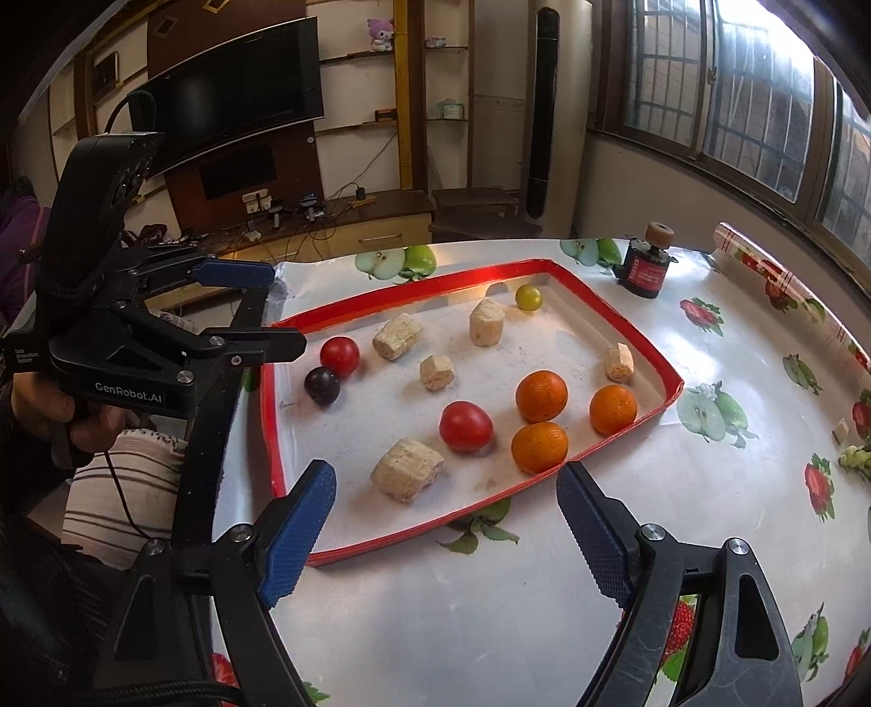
**Suppose both were swapped for identical balls at the same spots. Which ball would appear larger, the beige corn-like chunk seen at (x=409, y=467) or the cork lid?**
The beige corn-like chunk

**Suppose someone insists the beige corn-like chunk seen at (x=409, y=467) is not farther from the camera than the cork lid. Are they wrong or right?**
Right

**If the cork lid's image x-coordinate (increasing rightward) were mistakenly reported using the small beige chunk seen at (x=488, y=317)'s, would the value be too small or too large?**
Too small

**Would moving the beige corn-like chunk seen at (x=409, y=467) leftward in the camera view bring it horizontally closer to the cork lid?**
No

